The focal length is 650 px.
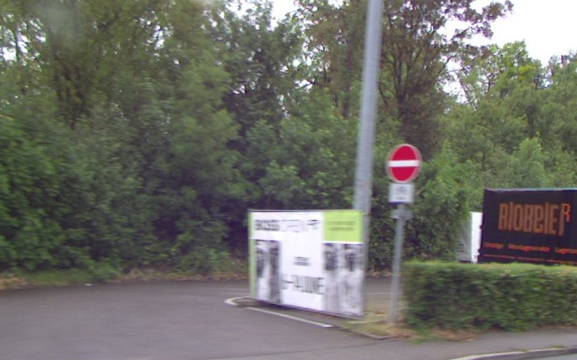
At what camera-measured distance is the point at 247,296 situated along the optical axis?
13.5 m

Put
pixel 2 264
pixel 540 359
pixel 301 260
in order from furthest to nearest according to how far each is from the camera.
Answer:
pixel 2 264 → pixel 301 260 → pixel 540 359

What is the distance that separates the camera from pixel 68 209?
19206mm

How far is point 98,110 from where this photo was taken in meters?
21.1

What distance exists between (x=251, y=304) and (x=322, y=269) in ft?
6.73

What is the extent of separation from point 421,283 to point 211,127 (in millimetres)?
12167

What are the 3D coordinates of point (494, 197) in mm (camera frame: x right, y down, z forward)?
(6501, 571, 21204)

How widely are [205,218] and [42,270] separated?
20.6ft

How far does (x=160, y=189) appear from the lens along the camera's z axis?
23145 mm

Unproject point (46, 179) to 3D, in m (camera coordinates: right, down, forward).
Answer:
(-6.66, -0.02, 17.75)

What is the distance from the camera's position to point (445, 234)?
3039cm

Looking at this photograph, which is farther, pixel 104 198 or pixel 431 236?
pixel 431 236

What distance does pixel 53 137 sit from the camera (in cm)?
2044

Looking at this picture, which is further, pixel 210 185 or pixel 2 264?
pixel 210 185

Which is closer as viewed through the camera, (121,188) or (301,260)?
(301,260)

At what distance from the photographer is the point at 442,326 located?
408 inches

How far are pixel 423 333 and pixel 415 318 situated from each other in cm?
52

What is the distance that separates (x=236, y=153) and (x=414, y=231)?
28.6 ft

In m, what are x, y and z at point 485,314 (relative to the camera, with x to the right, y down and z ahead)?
(3.43, 2.28, 11.48)

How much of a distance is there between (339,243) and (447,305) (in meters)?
2.05

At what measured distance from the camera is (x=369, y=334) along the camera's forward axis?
32.6 feet

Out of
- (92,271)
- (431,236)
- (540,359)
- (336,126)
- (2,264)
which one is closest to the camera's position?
(540,359)

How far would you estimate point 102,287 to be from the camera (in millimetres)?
16252
